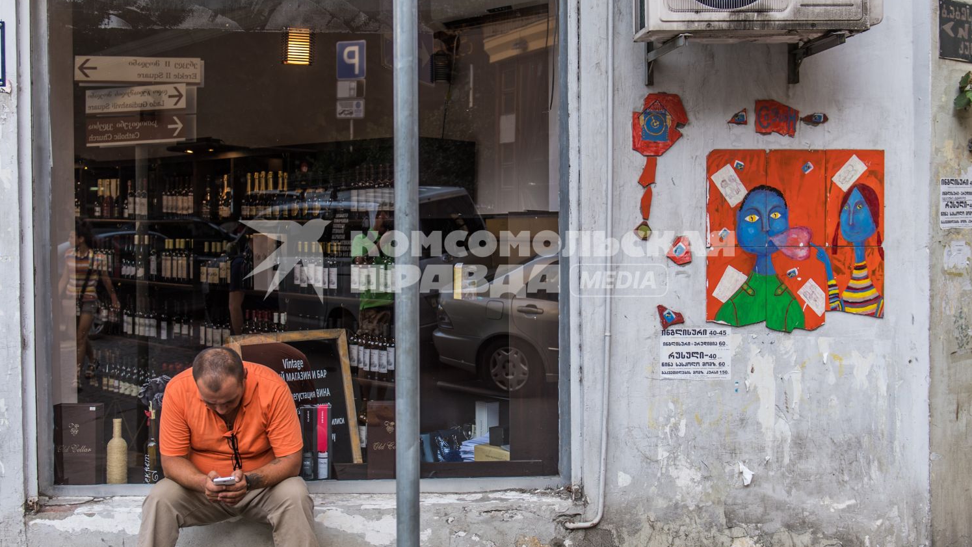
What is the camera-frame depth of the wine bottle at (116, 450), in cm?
476.6
